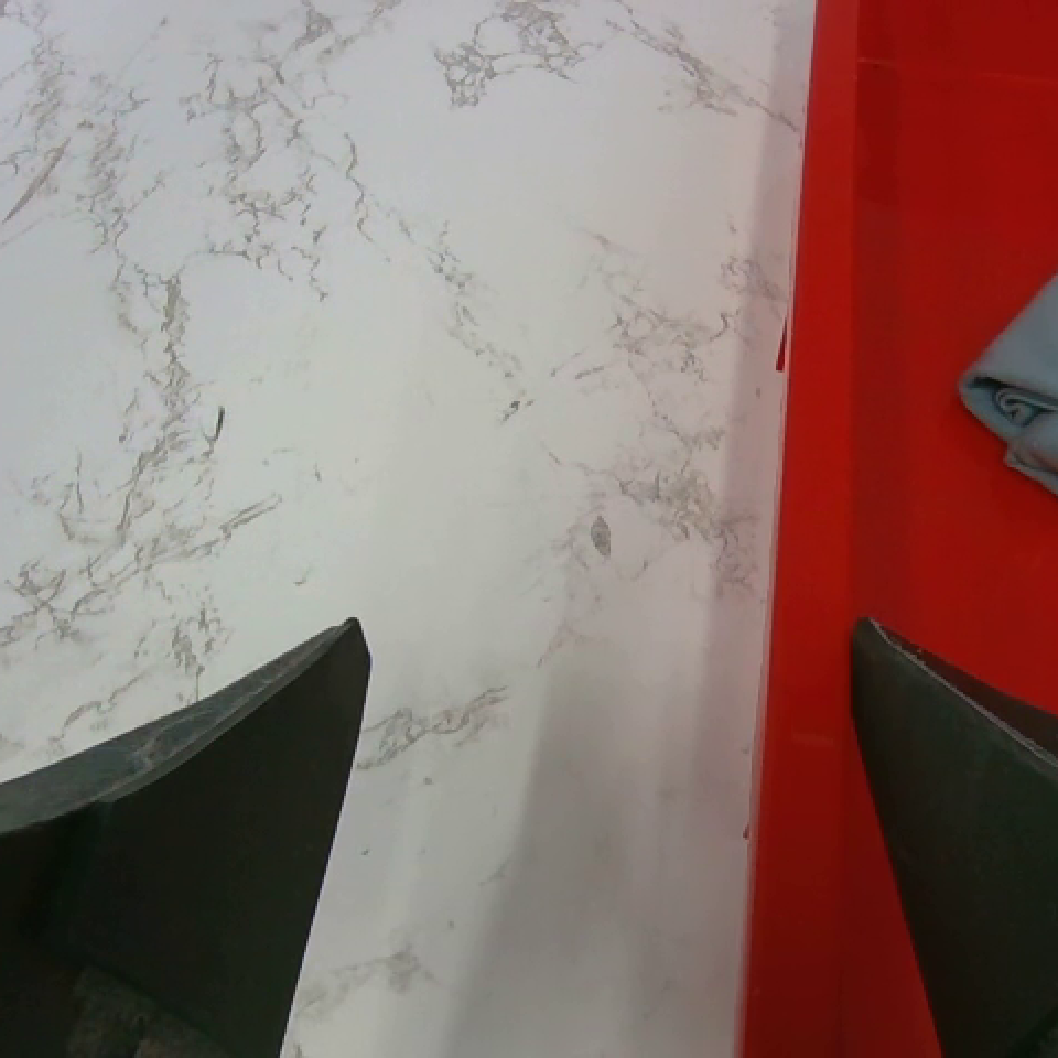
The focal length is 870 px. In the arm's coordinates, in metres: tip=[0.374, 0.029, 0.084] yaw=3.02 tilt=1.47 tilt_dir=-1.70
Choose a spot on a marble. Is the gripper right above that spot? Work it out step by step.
Marble: at (327, 309)
Going straight down, the gripper lands at: (597, 792)
Gap right in the image ~ -0.094 m
Gap up in the image ~ 0.165 m
Image right, in the arm's axes = (cos(yaw), sin(yaw)) = (cos(3.02), sin(3.02)) = (-0.993, 0.121)
Image up, in the arm's axes = (-sin(yaw), cos(yaw)) = (-0.121, -0.993)
Move = gap right * image right + gap up * image up = -0.094 * (-0.993, 0.121) + 0.165 * (-0.121, -0.993) = (0.073, -0.175) m
Target = tip + move = (0.374, 0.029) + (0.073, -0.175) = (0.447, -0.146) m
Distance to move = sqrt(0.073**2 + (-0.175)**2) = 0.190 m
Lined up (within 0.02 m)? 0.190 >= 0.02, so no
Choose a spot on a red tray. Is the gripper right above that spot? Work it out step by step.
Red tray: at (984, 133)
Going straight down, the gripper lands at: (597, 792)
Gap right in the image ~ 0.159 m
Gap up in the image ~ 0.269 m
Image right, in the arm's axes = (cos(yaw), sin(yaw)) = (cos(3.02), sin(3.02)) = (-0.993, 0.121)
Image up, in the arm's axes = (-sin(yaw), cos(yaw)) = (-0.121, -0.993)
Move = gap right * image right + gap up * image up = 0.159 * (-0.993, 0.121) + 0.269 * (-0.121, -0.993) = (-0.190, -0.248) m
Target = tip + move = (0.374, 0.029) + (-0.190, -0.248) = (0.184, -0.219) m
Distance to move = sqrt((-0.190)**2 + (-0.248)**2) = 0.312 m
Lined up (within 0.02 m)? 0.312 >= 0.02, so no
